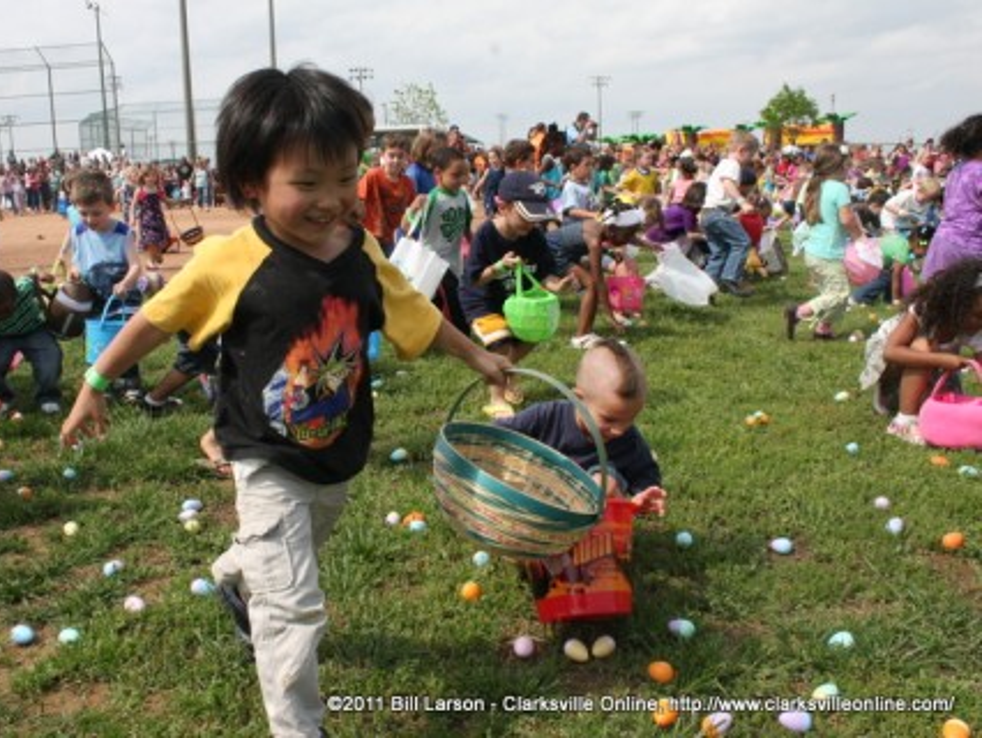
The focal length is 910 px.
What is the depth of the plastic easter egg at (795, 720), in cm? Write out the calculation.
Opposite edges: (778, 721), (812, 721)
Actual span ≈ 9.5 cm
Span in pixels = 812 - 778 = 34 px
Depth = focal length * actual span / span in pixels = 910 * 9.5 / 34 = 254.3 cm
